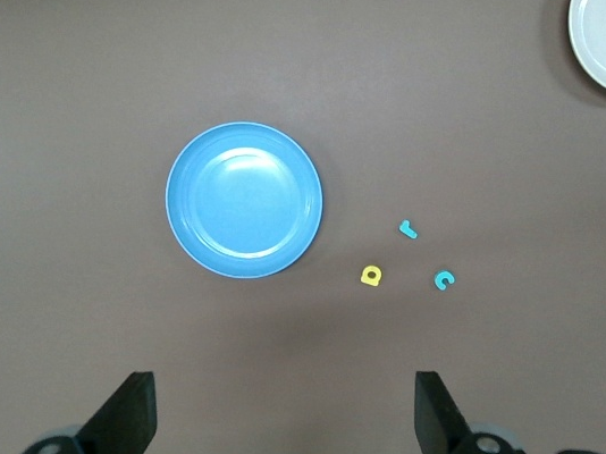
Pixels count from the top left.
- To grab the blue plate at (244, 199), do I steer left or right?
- Left.
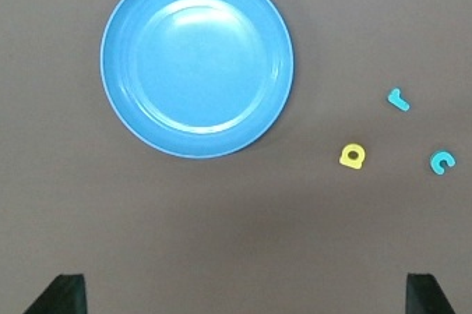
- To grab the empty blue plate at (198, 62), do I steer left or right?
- Left.
